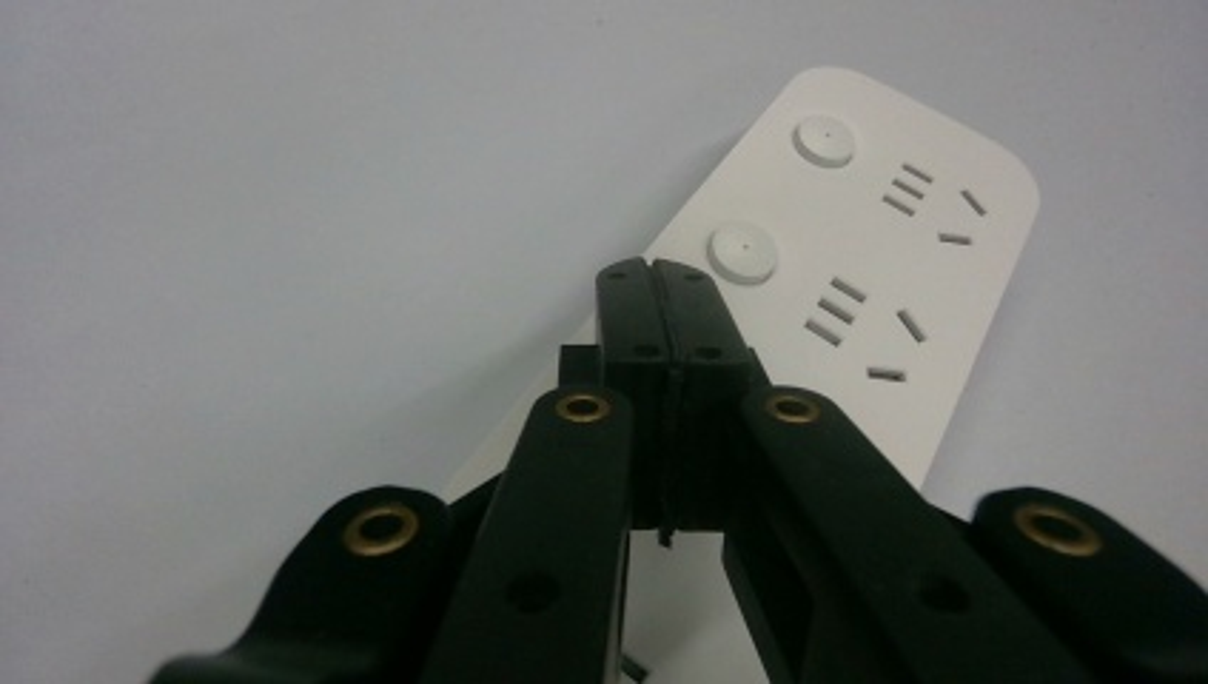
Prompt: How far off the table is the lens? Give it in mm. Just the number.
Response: 133

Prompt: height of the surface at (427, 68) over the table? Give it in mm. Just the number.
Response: 0

